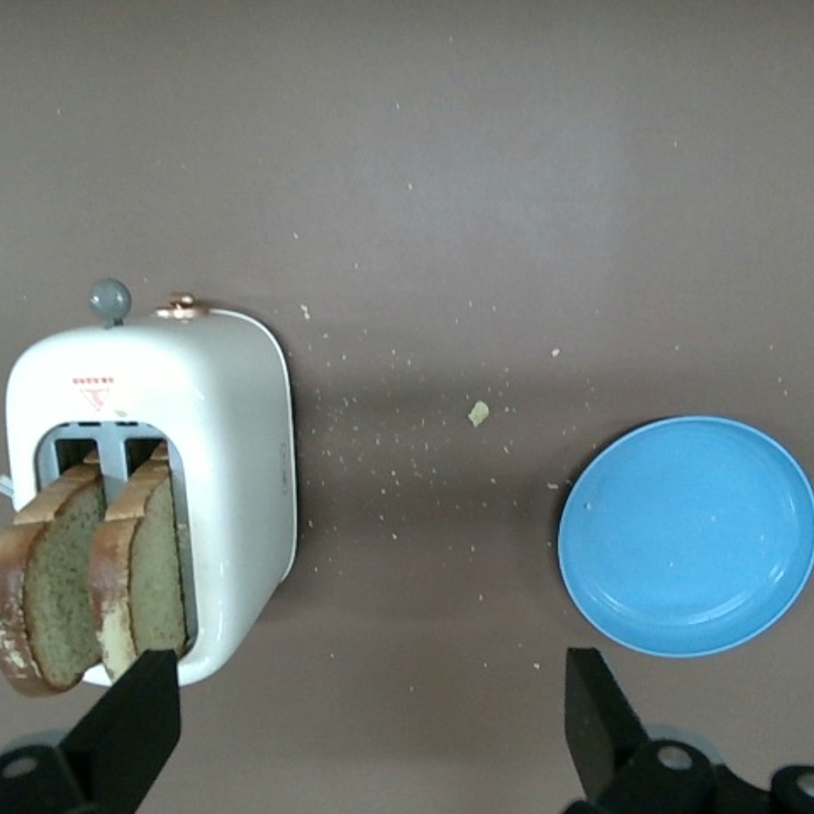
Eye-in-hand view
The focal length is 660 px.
fingertip distance (the blue plate at [687, 546]) (cm): 43
lens-to-slice at [39, 619] distance (cm): 32
the slice at [39, 619] side-to-side offset from the gripper axis (cm): 18 left
